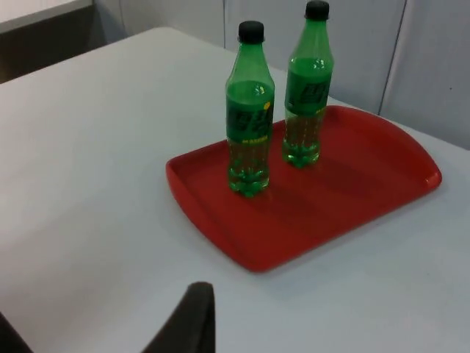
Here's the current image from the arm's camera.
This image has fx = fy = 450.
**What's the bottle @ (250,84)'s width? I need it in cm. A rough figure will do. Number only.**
6

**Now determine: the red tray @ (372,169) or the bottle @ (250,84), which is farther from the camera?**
red tray

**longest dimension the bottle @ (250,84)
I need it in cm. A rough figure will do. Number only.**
24

